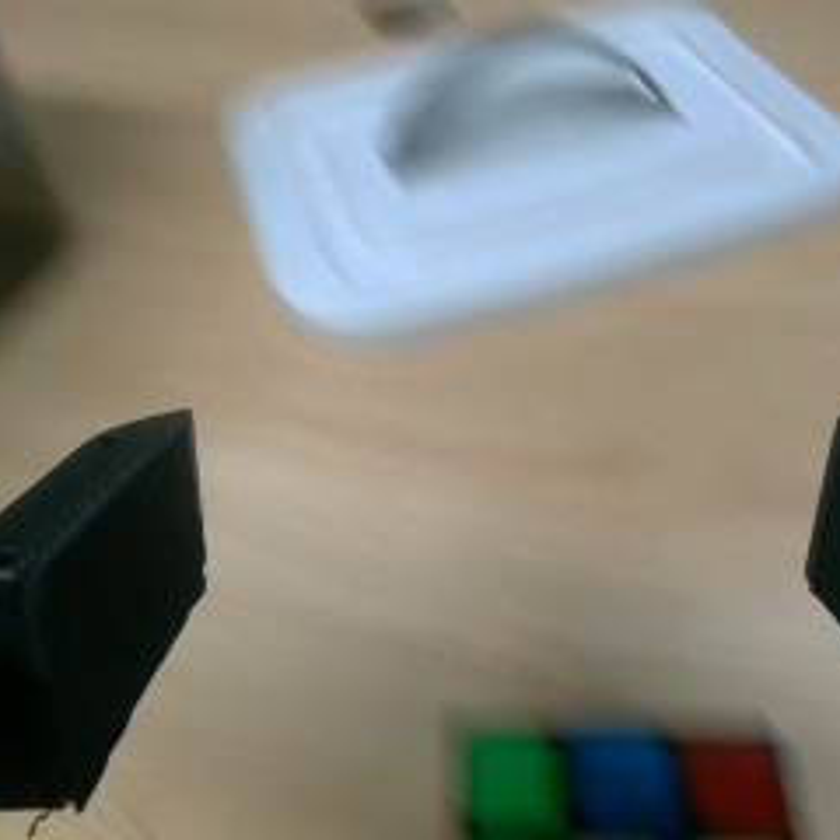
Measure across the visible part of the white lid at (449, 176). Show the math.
Real size: about 24.2 cm
Endpoints: (254, 230), (791, 84)
Size in the image = sqrt((791 - 254)^2 + (230 - 84)^2) = 556 px
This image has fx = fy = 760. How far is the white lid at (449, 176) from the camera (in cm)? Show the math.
Distance from the camera = focal length * real size / size in the image = 760 * 24.2 / 556 = 33.1 cm
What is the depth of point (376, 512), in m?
0.226
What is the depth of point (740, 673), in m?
0.189
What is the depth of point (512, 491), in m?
0.227
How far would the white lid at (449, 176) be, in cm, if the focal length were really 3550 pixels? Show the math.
Distance from the camera = focal length * real size / size in the image = 3550 * 24.2 / 556 = 154.5 cm
